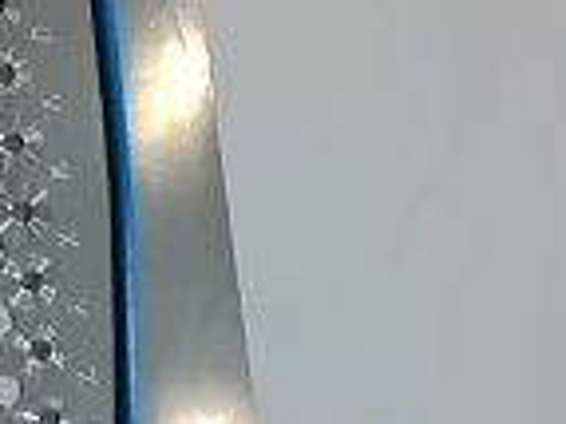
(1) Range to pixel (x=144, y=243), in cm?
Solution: Estimated at 34 centimetres.
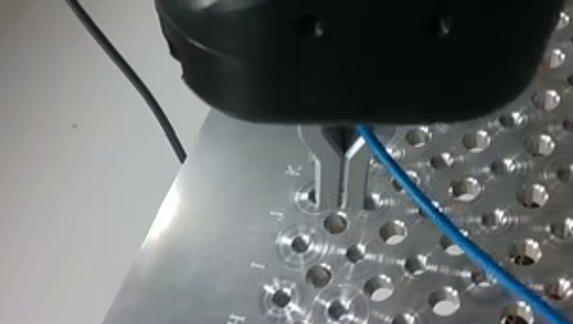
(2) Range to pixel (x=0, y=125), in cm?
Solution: Estimated at 141 centimetres.
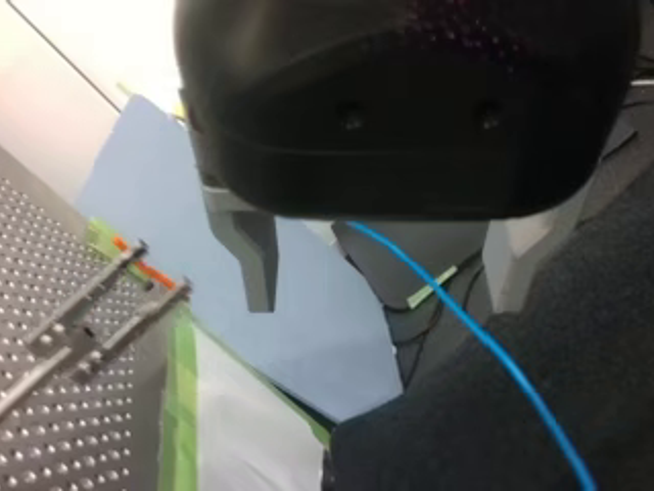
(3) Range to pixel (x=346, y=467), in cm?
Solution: Estimated at 83 centimetres.
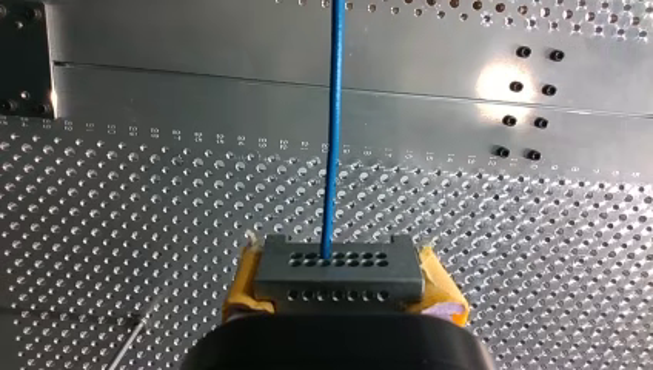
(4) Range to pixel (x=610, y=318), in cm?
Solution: Estimated at 50 centimetres.
